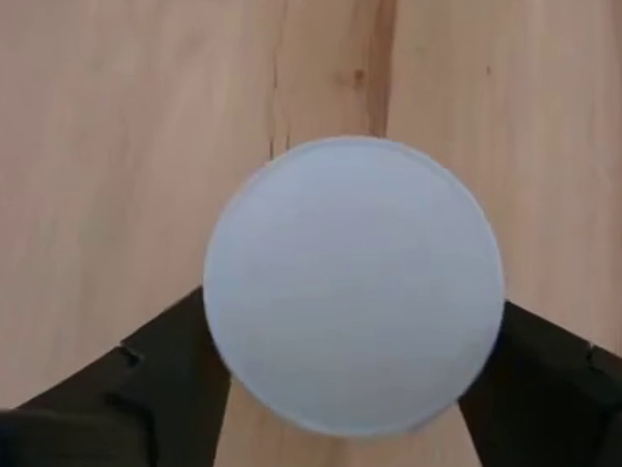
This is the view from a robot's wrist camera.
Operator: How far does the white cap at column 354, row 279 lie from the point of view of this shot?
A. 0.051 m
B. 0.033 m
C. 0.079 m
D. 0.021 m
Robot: C
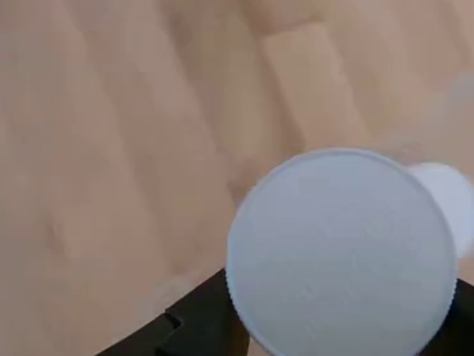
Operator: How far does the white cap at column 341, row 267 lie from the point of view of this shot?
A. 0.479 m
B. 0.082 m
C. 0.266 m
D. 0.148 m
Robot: B
